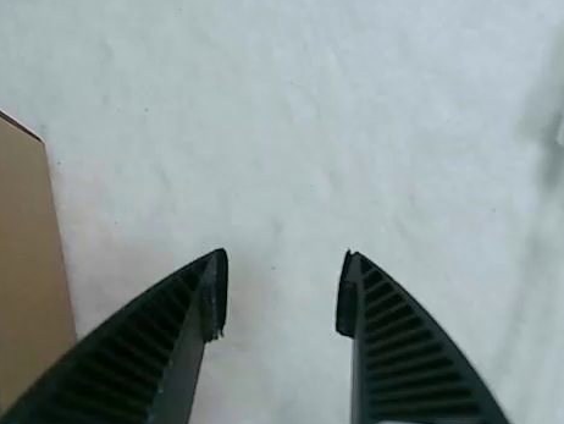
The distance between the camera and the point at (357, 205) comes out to 183 mm.
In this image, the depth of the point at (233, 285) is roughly 181 mm.
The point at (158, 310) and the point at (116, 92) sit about 114 mm from each other.
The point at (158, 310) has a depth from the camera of 118 mm.
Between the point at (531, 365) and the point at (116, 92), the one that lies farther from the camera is the point at (116, 92).
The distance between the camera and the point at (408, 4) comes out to 200 mm.
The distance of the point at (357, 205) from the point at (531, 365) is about 70 mm.
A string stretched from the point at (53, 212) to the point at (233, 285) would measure 69 mm.
